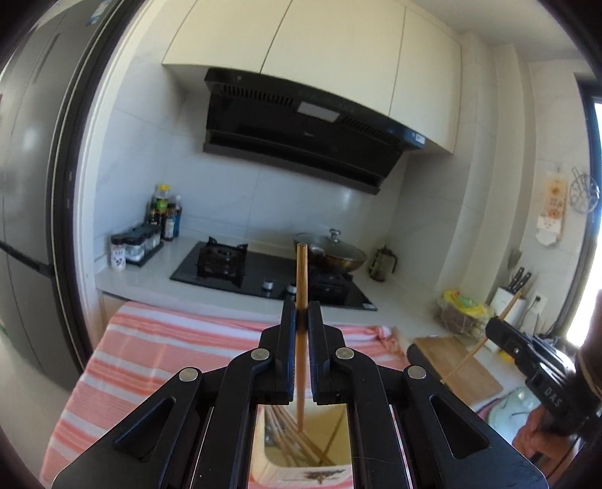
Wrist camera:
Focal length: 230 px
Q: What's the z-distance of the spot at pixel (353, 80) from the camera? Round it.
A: I'd estimate 67 cm.
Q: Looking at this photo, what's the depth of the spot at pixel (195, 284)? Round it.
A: About 68 cm from the camera.
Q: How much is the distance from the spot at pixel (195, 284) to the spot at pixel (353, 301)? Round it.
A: It's about 58 cm.
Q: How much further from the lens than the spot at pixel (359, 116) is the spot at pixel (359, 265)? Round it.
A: Depth difference is 17 cm.
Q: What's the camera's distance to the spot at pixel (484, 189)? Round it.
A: 78 cm, roughly.
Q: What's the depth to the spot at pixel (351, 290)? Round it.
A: It's about 98 cm away.
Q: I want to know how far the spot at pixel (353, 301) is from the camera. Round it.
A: I'd estimate 87 cm.
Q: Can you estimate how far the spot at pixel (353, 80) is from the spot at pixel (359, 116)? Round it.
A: 15 cm or so.
